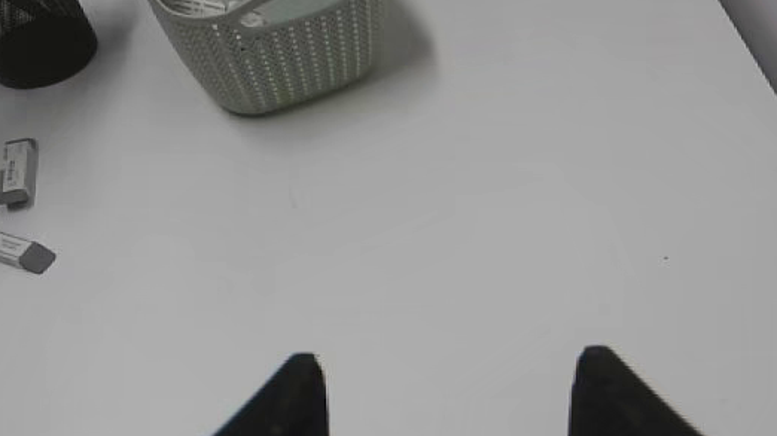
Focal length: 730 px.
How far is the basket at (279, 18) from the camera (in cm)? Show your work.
True span ≈ 13.8 cm
Endpoints: (158, 18), (383, 18)
Apparent span = 383 − 158 = 225 px
Depth = focal length × true span / apparent span = 730 × 13.8 / 225 = 44.8 cm
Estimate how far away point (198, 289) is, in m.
0.414
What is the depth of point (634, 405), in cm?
9.8
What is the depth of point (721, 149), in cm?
45.9
